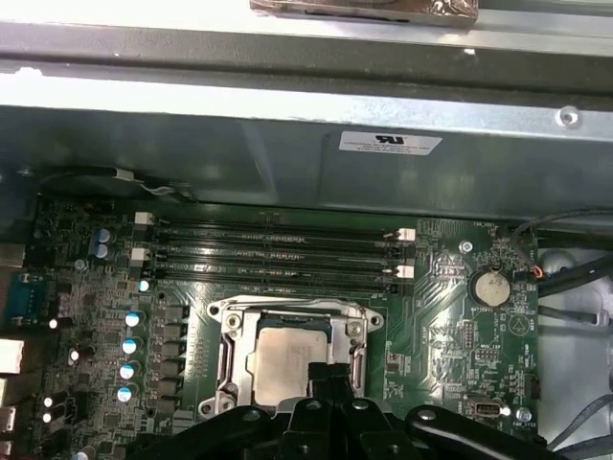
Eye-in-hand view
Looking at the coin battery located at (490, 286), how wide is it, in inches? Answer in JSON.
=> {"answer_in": 0.9}
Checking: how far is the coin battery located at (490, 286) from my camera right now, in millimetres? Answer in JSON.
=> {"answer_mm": 218}
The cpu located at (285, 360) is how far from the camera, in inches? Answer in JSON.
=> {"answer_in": 8.3}
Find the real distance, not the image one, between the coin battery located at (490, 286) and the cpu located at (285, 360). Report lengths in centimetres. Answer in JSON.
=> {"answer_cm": 12.5}
